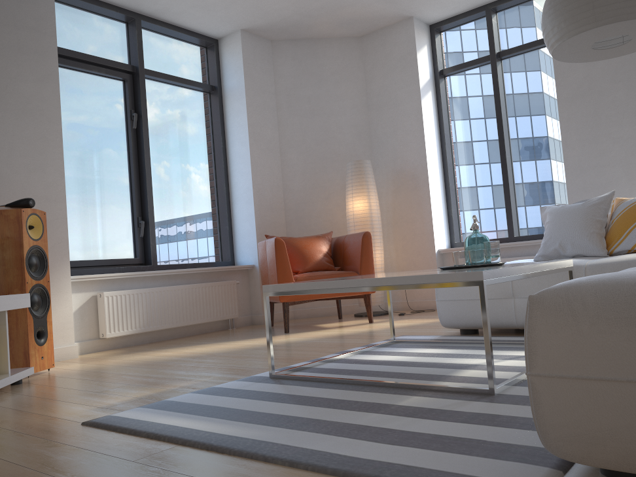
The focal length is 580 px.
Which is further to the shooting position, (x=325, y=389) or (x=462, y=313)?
(x=462, y=313)

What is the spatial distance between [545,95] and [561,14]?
3107 millimetres

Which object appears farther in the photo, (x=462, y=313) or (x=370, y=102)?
(x=370, y=102)

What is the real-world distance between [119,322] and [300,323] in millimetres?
1705

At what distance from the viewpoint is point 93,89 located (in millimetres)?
5063

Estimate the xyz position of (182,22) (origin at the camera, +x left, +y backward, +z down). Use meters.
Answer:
(1.32, -5.63, -2.10)

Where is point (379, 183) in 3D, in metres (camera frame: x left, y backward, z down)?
(-0.66, -6.23, -0.59)

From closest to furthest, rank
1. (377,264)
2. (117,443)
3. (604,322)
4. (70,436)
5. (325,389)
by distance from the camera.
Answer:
1. (604,322)
2. (117,443)
3. (70,436)
4. (325,389)
5. (377,264)

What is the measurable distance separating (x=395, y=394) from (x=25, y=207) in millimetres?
2623

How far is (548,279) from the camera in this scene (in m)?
3.33

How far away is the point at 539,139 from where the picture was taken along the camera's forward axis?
18.4 ft

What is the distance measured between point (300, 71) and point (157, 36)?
1513mm

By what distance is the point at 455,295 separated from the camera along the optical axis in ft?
12.1

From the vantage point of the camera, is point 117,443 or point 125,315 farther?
point 125,315

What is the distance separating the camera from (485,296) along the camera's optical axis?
205 centimetres

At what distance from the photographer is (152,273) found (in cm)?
489

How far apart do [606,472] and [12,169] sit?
4.00m

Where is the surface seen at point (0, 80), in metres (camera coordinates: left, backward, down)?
(2.20, -4.00, -1.10)

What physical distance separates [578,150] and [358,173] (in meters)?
1.98

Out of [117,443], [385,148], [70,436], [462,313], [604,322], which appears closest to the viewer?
[604,322]

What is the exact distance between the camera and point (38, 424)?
2.19m

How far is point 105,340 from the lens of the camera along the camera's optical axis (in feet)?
15.0

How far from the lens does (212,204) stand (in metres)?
6.00
